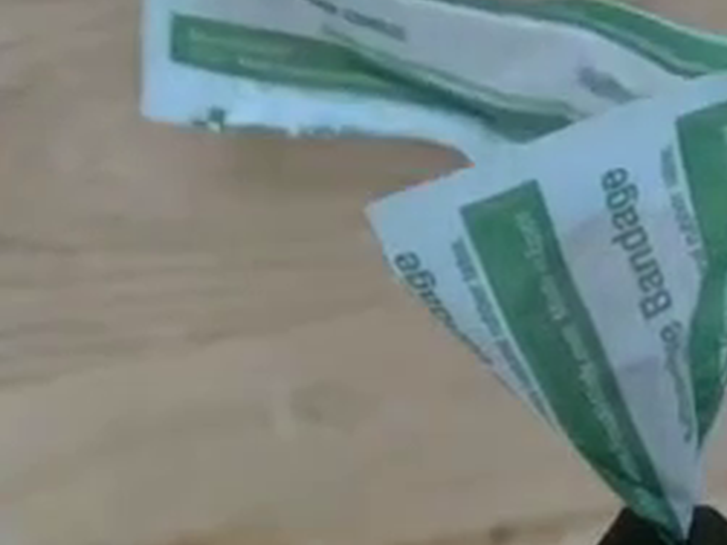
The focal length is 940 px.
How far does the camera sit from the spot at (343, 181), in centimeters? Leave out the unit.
14.1

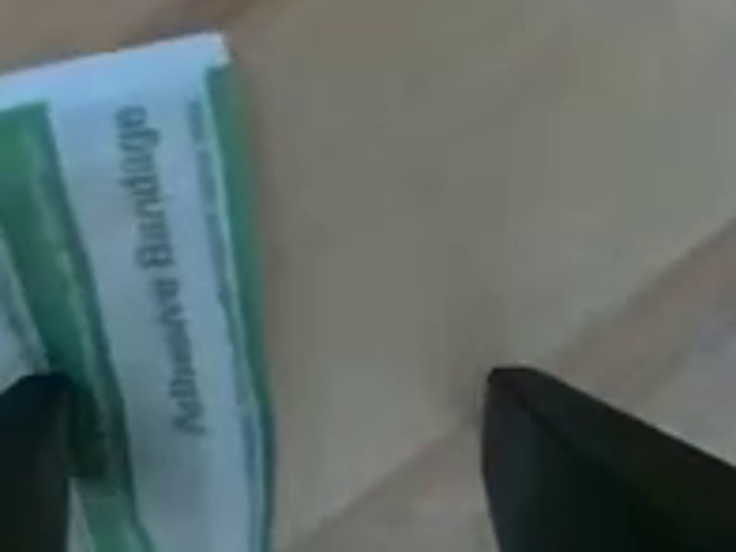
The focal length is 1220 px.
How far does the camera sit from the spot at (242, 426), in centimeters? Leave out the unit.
10.9

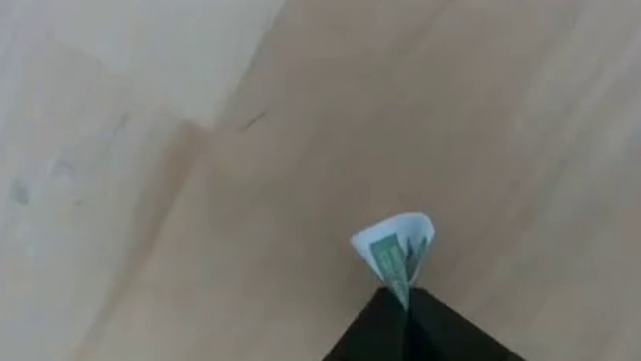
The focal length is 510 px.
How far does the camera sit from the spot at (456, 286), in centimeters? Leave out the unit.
10.5

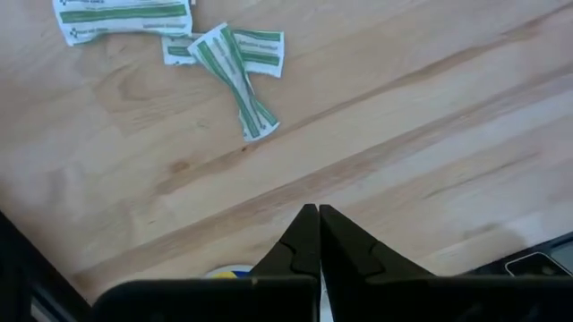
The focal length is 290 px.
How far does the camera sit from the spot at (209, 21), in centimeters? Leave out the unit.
21.0

